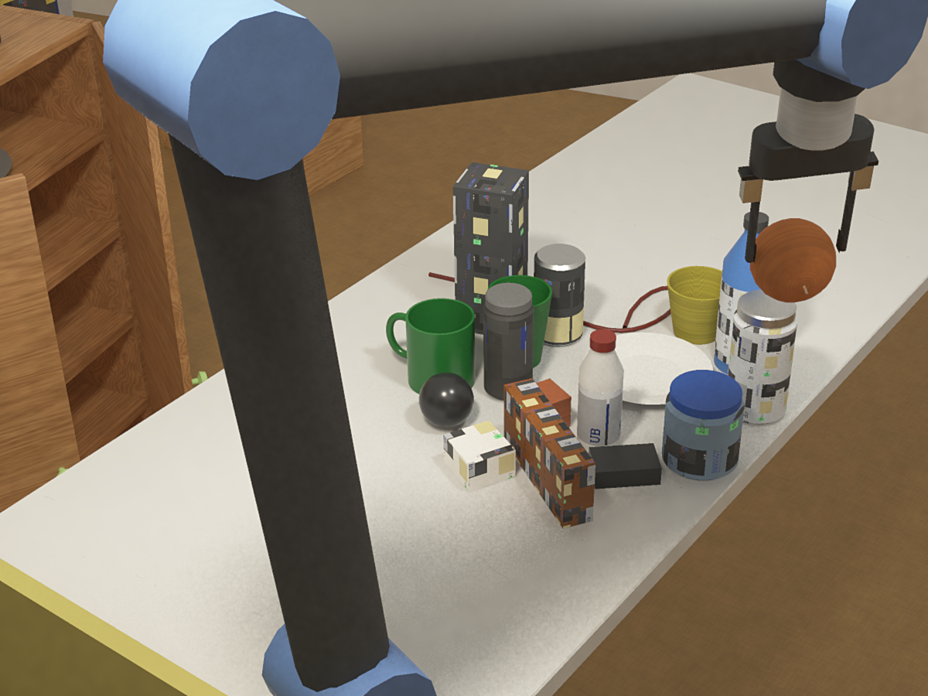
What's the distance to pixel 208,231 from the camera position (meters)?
The camera is 1.00m from pixel 208,231.
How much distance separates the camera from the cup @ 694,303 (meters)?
I'd estimate 1.90m.
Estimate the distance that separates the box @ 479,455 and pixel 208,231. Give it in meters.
Best guess: 0.74m.
